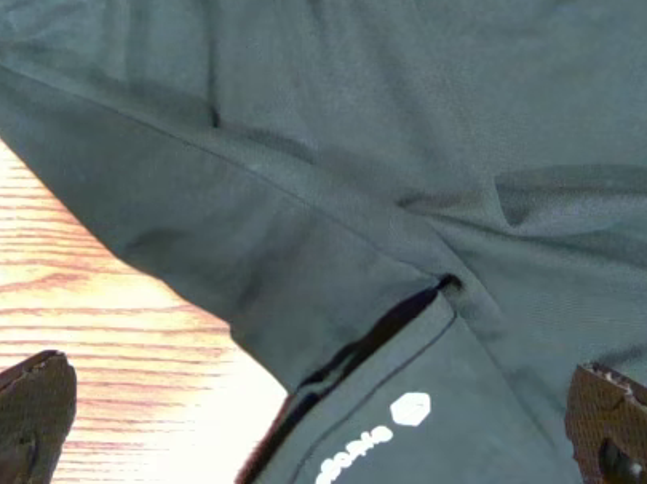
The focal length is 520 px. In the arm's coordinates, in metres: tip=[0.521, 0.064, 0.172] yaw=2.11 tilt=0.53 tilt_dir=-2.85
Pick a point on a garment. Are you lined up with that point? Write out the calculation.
Garment: at (366, 111)
Going straight down, the gripper lands at: (271, 282)
Offset right in the image ≈ 0.049 m
Offset up in the image ≈ 0.092 m
Image right, in the arm's axes = (cos(yaw), sin(yaw)) = (cos(2.11), sin(2.11)) = (-0.513, 0.858)
Image up, in the arm's axes = (-sin(yaw), cos(yaw)) = (-0.858, -0.513)
Move = offset right × image right + offset up × image up = 0.049 × (-0.513, 0.858) + 0.092 × (-0.858, -0.513) = (-0.104, -0.005) m
Target = tip + move = (0.521, 0.064) + (-0.104, -0.005) = (0.417, 0.059) m
Length of the move = √((-0.104)² + (-0.005)²) = 0.104 m
Lined up (within 0.02 m)? 0.104 ≥ 0.02, so no
